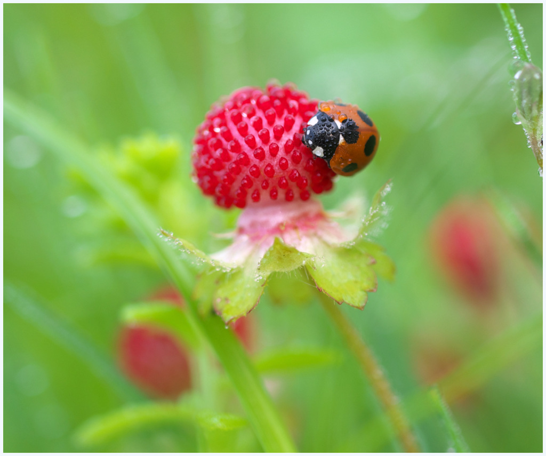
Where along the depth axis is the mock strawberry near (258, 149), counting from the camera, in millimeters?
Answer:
That's 68 mm.
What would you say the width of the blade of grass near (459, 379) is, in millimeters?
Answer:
Somewhere near 3 mm.
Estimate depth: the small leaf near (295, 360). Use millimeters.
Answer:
About 78 mm from the camera.
